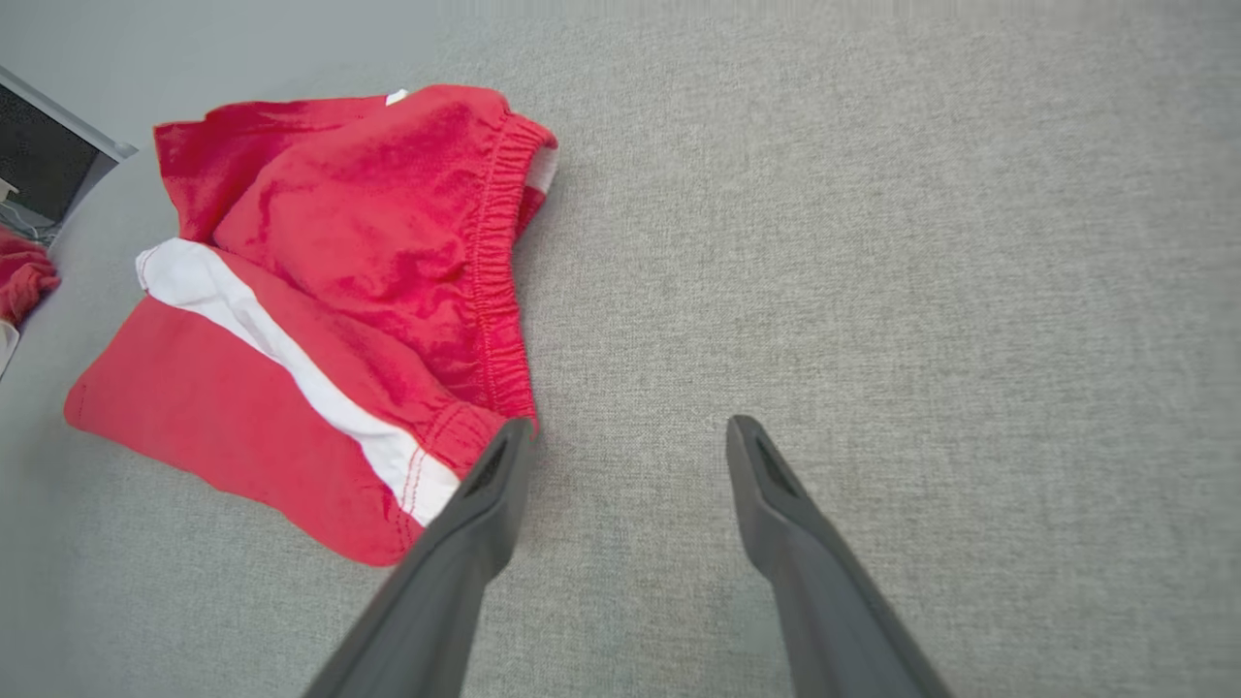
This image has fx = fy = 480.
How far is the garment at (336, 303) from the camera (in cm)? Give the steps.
Real size ~ 18.8 cm
Edges: (270, 506), (405, 93)
Apparent size = sqrt((405 - 270)**2 + (506 - 93)**2) = 435 px
Depth = focal length * real size / apparent size = 480 * 18.8 / 435 = 20.7 cm
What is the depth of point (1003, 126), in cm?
16.0
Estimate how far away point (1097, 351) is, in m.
0.13
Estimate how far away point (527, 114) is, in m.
0.24
